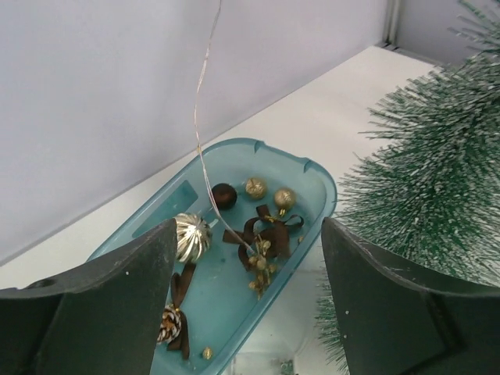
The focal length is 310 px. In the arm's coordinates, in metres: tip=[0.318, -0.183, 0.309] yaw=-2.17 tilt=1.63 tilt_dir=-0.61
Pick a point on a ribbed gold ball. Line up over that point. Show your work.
Ribbed gold ball: pixel (191, 236)
Spot straight below the gripper: (299, 368)
Error right in the picture ≈ -0.134 m
Error up in the picture ≈ 0.162 m
Picture right, in the arm's axes = (cos(yaw), sin(yaw)) = (cos(-2.17), sin(-2.17)) = (-0.564, -0.826)
Picture up, in the arm's axes = (-sin(yaw), cos(yaw)) = (0.826, -0.564)
Move = error right · picture right + error up · picture up = -0.134 · (-0.564, -0.826) + 0.162 · (0.826, -0.564) = (0.209, 0.019) m
Target = tip + move = (0.318, -0.183) + (0.209, 0.019) = (0.527, -0.164) m
Length of the move = √(0.209² + 0.019²) = 0.210 m
Lined up to begin with (within 0.02 m)? 0.210 ≥ 0.02, so no
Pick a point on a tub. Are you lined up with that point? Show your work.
Tub: pixel (258, 144)
Spot straight below the gripper: (299, 368)
Error right in the picture ≈ -0.030 m
Error up in the picture ≈ 0.319 m
Picture right, in the arm's axes = (cos(yaw), sin(yaw)) = (cos(-2.17), sin(-2.17)) = (-0.564, -0.826)
Picture up, in the arm's axes = (-sin(yaw), cos(yaw)) = (0.826, -0.564)
Move = error right · picture right + error up · picture up = -0.030 · (-0.564, -0.826) + 0.319 · (0.826, -0.564) = (0.280, -0.155) m
Target = tip + move = (0.318, -0.183) + (0.280, -0.155) = (0.598, -0.338) m
Length of the move = √(0.280² + (-0.155)²) = 0.320 m
Lined up (within 0.02 m)? 0.320 ≥ 0.02, so no
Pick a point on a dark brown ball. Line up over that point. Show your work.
Dark brown ball: pixel (224, 195)
Spot straight below the gripper: (299, 368)
Error right in the picture ≈ -0.096 m
Error up in the picture ≈ 0.254 m
Picture right, in the arm's axes = (cos(yaw), sin(yaw)) = (cos(-2.17), sin(-2.17)) = (-0.564, -0.826)
Picture up, in the arm's axes = (-sin(yaw), cos(yaw)) = (0.826, -0.564)
Move = error right · picture right + error up · picture up = -0.096 · (-0.564, -0.826) + 0.254 · (0.826, -0.564) = (0.264, -0.064) m
Target = tip + move = (0.318, -0.183) + (0.264, -0.064) = (0.582, -0.247) m
Length of the move = √(0.264² + (-0.064)²) = 0.272 m
Lined up to begin with (within 0.02 m)? 0.272 ≥ 0.02, so no
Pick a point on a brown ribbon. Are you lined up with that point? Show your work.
Brown ribbon: pixel (184, 336)
Spot straight below the gripper: (299, 368)
Error right in the picture ≈ -0.147 m
Error up in the picture ≈ 0.042 m
Picture right, in the arm's axes = (cos(yaw), sin(yaw)) = (cos(-2.17), sin(-2.17)) = (-0.564, -0.826)
Picture up, in the arm's axes = (-sin(yaw), cos(yaw)) = (0.826, -0.564)
Move = error right · picture right + error up · picture up = -0.147 · (-0.564, -0.826) + 0.042 · (0.826, -0.564) = (0.118, 0.098) m
Target = tip + move = (0.318, -0.183) + (0.118, 0.098) = (0.436, -0.085) m
Length of the move = √(0.118² + 0.098²) = 0.153 m
Lined up (within 0.02 m)? 0.153 ≥ 0.02, so no
